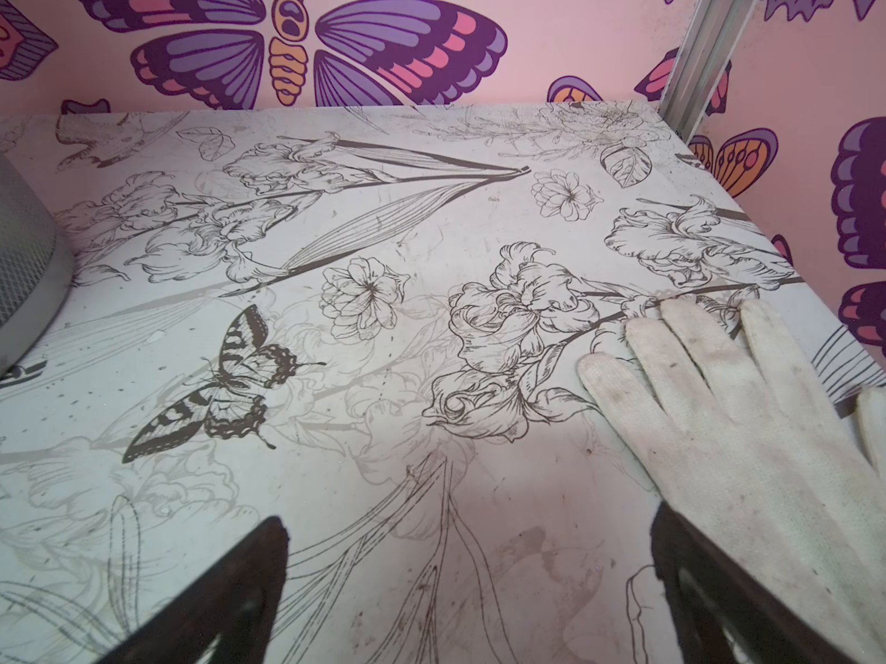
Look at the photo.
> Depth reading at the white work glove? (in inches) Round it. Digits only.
6
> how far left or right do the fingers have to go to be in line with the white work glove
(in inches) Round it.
6 right
